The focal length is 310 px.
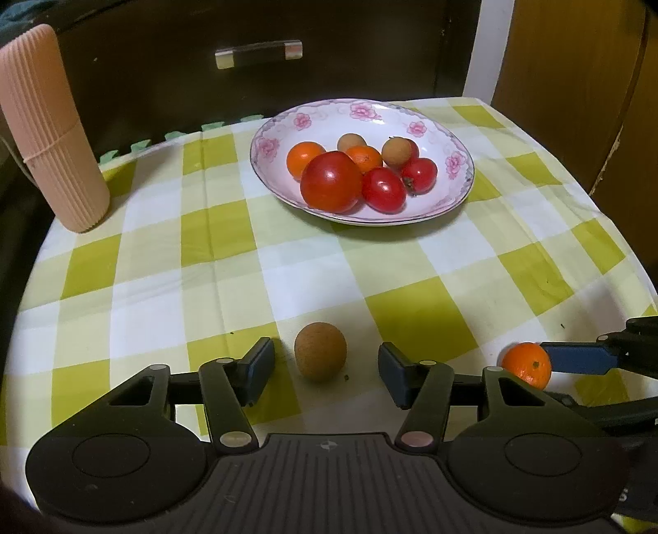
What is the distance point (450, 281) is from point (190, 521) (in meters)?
0.192

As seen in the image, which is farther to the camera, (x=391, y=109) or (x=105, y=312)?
(x=391, y=109)

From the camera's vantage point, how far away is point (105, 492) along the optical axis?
0.035 meters

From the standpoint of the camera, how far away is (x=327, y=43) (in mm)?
260

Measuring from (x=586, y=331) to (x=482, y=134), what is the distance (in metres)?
0.248

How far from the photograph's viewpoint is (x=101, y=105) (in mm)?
230

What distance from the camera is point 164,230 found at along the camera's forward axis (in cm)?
21.0

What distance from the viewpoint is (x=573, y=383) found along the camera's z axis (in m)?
0.145

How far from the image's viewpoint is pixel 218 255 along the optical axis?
0.649 feet

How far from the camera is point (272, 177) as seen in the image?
21.5cm

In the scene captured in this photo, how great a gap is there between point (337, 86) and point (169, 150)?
0.199 metres

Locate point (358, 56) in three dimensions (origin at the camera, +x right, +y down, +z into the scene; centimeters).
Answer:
(3.4, -24.7, 27.9)

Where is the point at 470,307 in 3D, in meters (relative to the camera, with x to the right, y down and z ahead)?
(0.091, 0.019, 0.181)

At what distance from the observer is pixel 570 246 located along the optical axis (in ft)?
0.695

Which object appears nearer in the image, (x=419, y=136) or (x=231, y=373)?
(x=231, y=373)

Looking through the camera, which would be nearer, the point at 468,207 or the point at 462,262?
the point at 462,262

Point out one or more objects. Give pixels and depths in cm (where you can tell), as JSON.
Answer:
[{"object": "brown fruit", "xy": [321, 356], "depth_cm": 14.3}, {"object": "table", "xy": [173, 263], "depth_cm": 19.2}, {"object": "ribbed pink tube", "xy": [54, 136]}, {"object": "flowered plate", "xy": [457, 164], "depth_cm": 22.6}]

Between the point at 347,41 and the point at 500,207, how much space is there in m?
0.236
